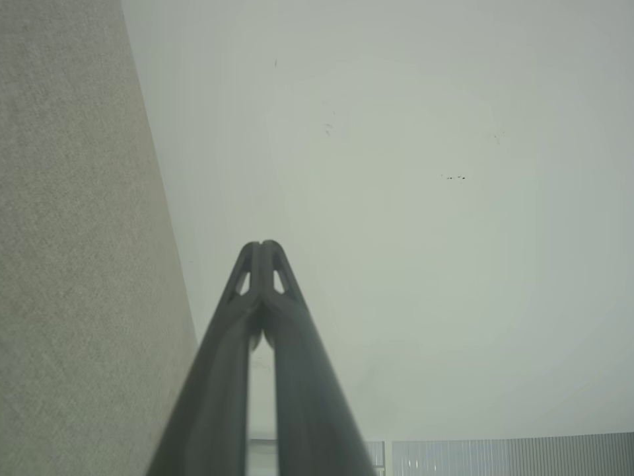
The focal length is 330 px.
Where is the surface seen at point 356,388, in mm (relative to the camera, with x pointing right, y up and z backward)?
(123, -475, -1063)

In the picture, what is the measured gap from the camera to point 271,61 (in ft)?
1.67

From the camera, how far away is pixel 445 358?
1001 mm

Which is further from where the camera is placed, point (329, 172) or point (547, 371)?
point (547, 371)

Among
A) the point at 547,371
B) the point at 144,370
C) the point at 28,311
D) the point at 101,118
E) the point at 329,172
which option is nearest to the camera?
the point at 28,311

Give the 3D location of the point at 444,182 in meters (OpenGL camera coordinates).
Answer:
(0.252, 0.113, -0.676)

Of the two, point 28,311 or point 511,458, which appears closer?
point 28,311

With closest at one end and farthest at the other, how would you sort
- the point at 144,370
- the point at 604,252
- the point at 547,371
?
1. the point at 144,370
2. the point at 604,252
3. the point at 547,371

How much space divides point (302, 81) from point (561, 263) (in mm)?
734

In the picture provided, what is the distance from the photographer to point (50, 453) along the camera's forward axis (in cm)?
17.7

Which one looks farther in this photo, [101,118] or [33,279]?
[101,118]

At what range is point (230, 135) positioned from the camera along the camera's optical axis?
0.57 m

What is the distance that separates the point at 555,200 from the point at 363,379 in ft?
2.29

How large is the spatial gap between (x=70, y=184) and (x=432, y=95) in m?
0.56

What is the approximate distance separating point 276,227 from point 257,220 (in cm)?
4.5

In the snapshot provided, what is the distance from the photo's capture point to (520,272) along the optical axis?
83.0 cm

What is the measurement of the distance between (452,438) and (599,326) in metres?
0.58

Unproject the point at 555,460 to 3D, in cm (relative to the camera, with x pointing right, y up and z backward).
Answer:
(81.6, -76.5, -118.6)

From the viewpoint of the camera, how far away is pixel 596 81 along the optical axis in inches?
22.94

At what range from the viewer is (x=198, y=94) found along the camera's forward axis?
20.43 inches

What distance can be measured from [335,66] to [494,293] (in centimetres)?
67.4

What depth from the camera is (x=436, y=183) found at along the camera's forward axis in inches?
26.57

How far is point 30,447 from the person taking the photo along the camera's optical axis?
0.16 meters
